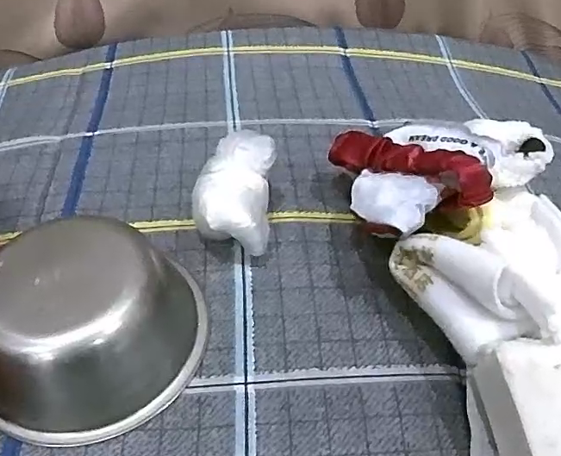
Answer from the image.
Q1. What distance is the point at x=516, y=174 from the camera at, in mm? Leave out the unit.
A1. 291

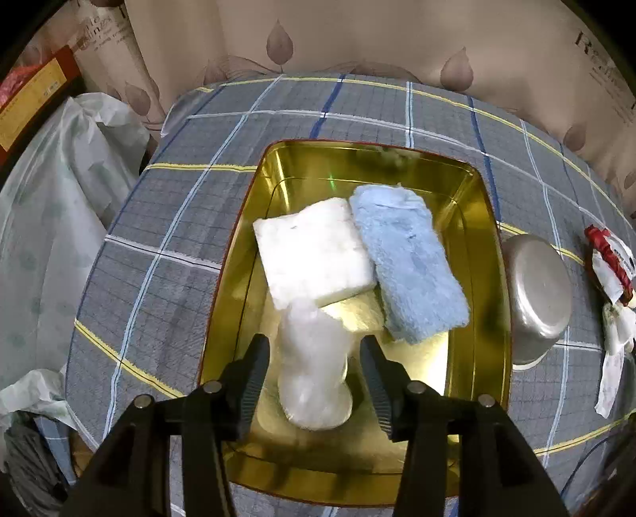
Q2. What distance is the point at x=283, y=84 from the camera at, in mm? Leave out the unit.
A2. 296

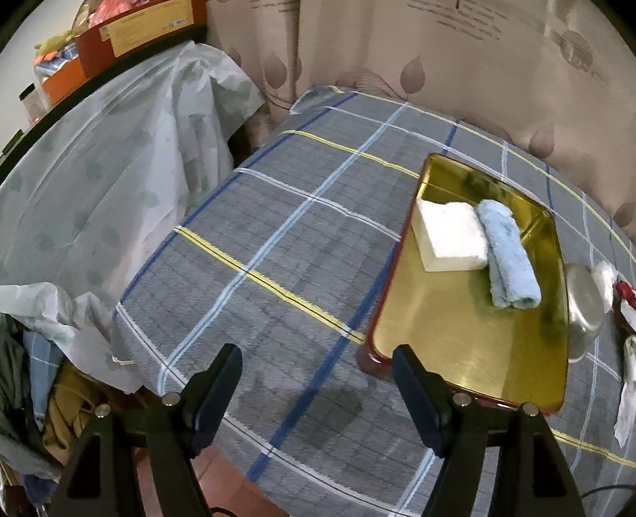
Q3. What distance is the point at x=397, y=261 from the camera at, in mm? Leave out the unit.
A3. 175

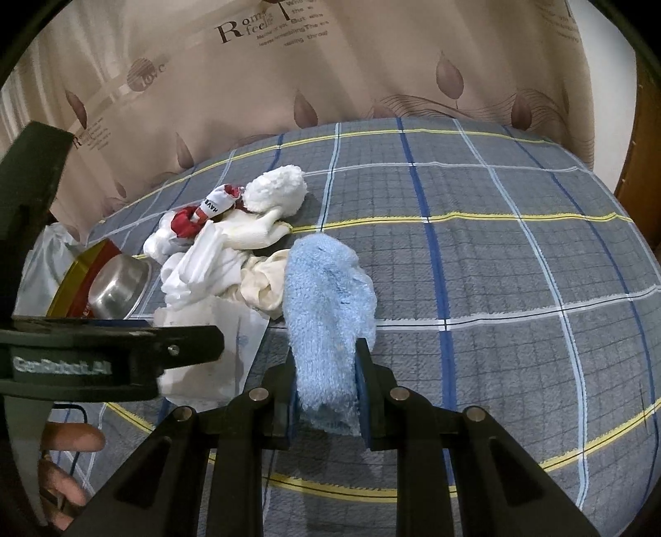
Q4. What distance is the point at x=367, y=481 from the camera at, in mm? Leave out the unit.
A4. 109

